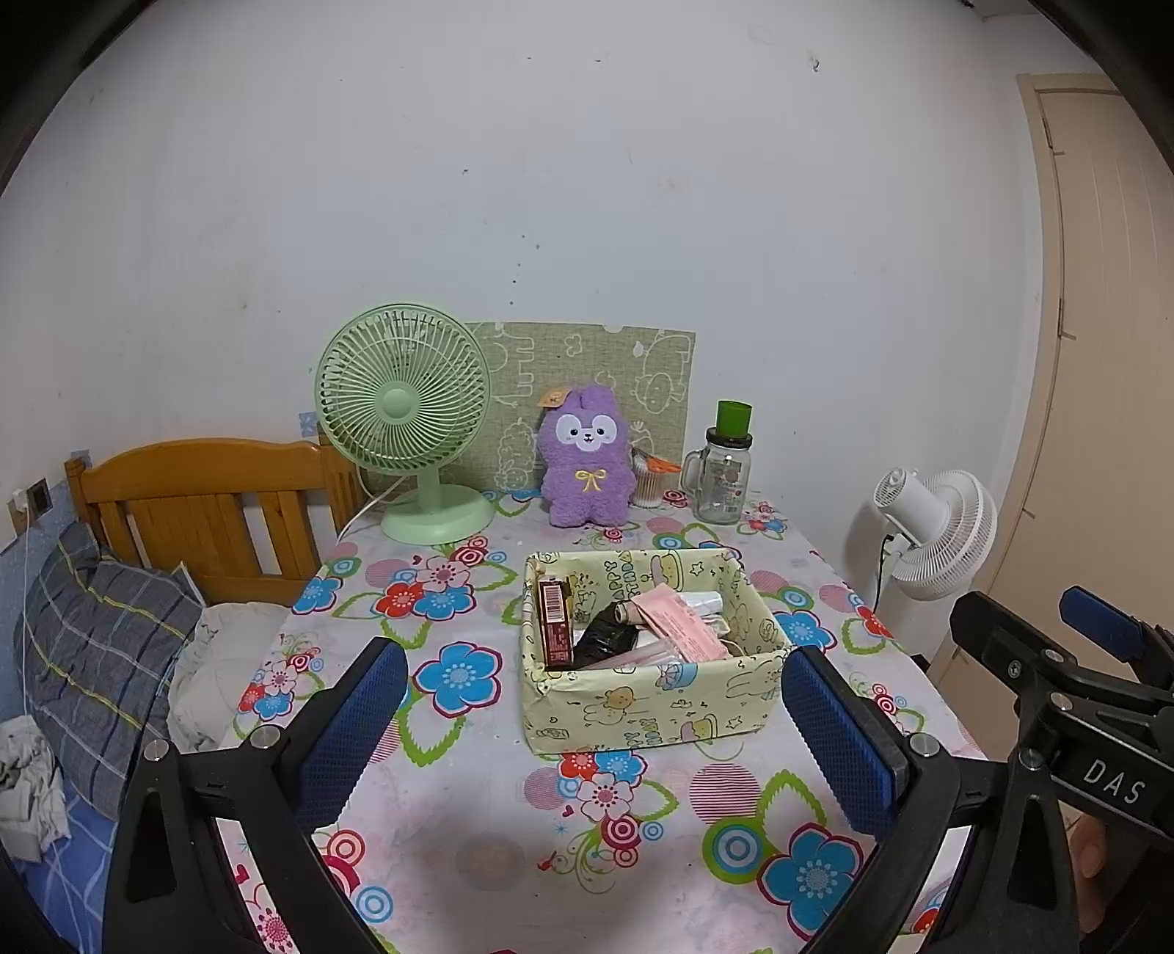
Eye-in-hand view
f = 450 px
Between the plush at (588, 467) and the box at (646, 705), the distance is 40.4cm.
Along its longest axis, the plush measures 21.6cm.
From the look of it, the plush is 63.9cm from the camera.
